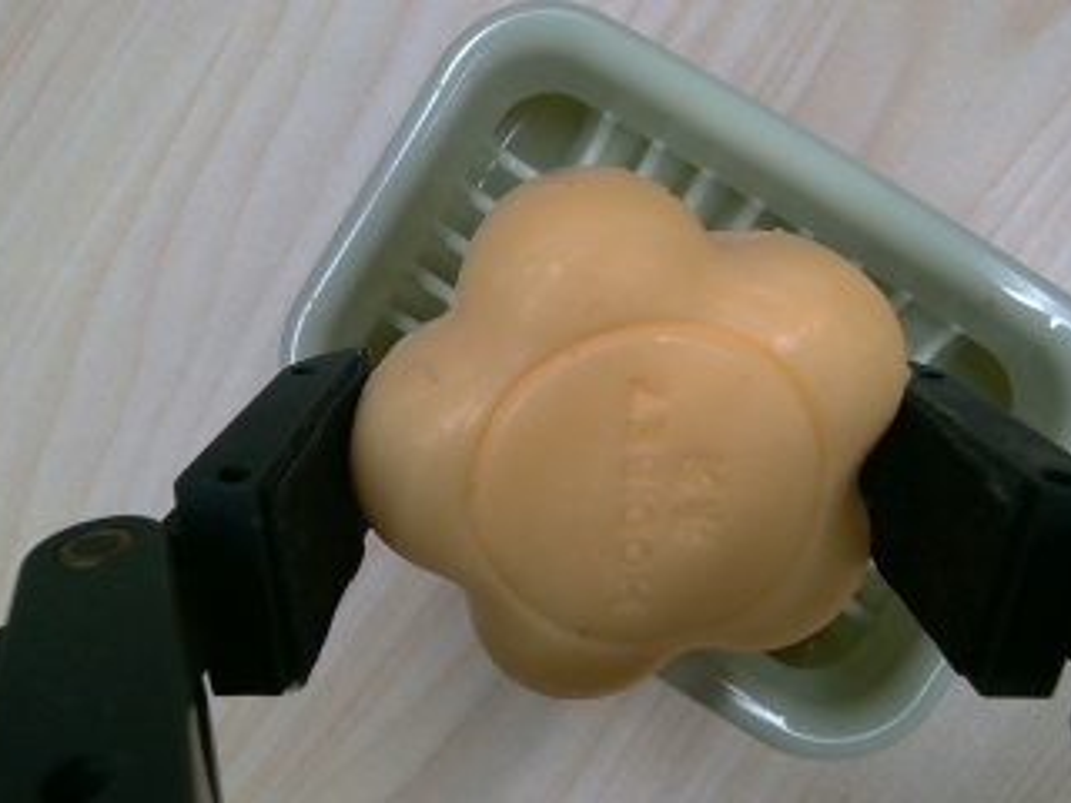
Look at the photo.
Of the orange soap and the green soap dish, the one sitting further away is the green soap dish.
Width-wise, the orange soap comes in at 6.3 cm.
